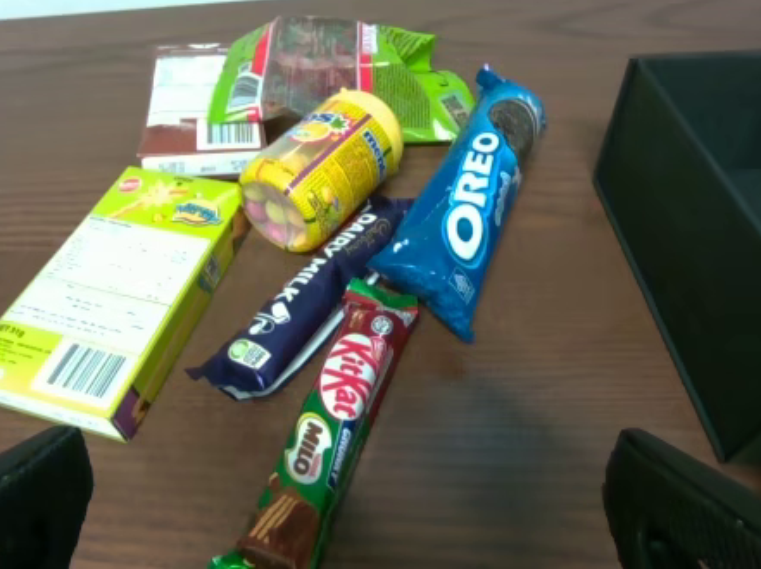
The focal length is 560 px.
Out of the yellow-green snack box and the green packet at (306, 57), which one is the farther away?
The green packet.
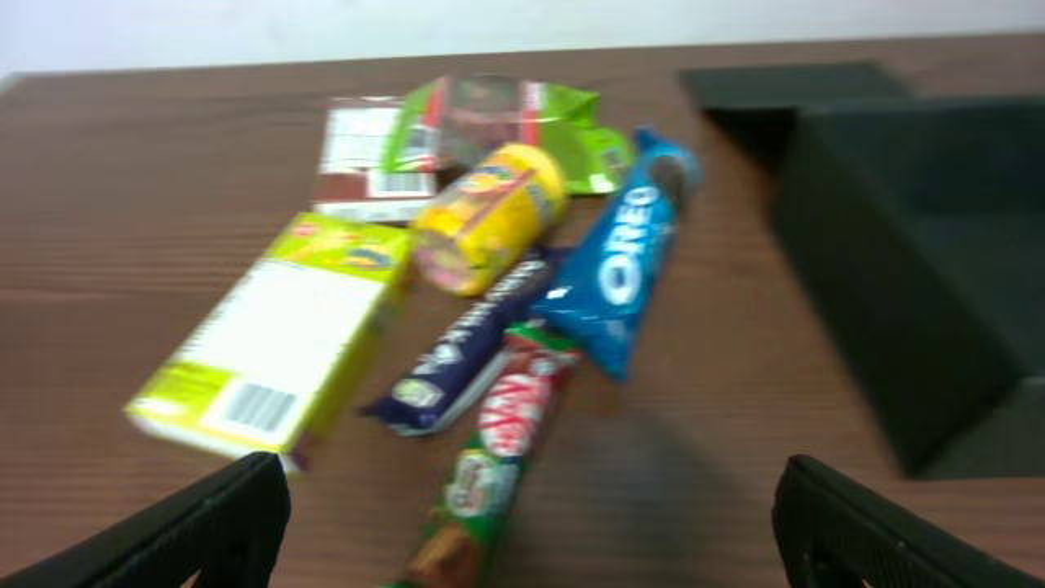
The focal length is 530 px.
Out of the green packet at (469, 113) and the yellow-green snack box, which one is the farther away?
The green packet.
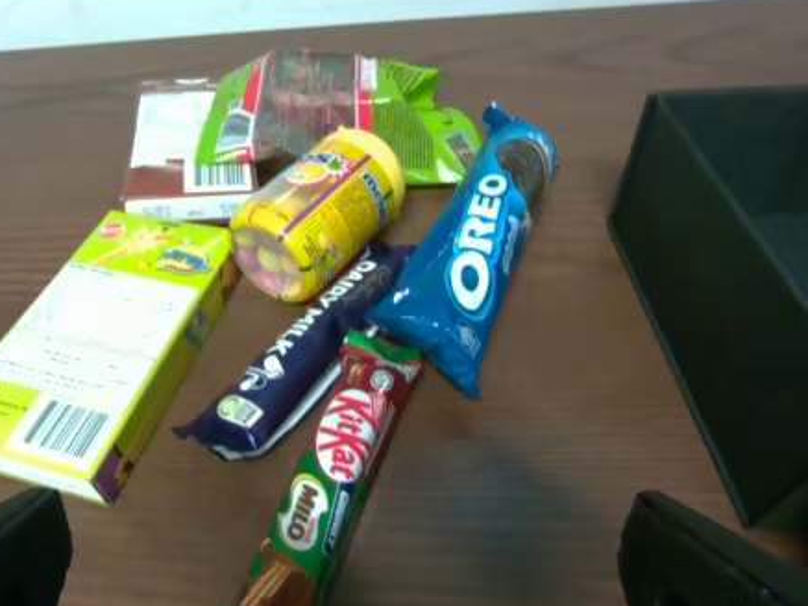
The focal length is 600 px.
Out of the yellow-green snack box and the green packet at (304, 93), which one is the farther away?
The green packet.
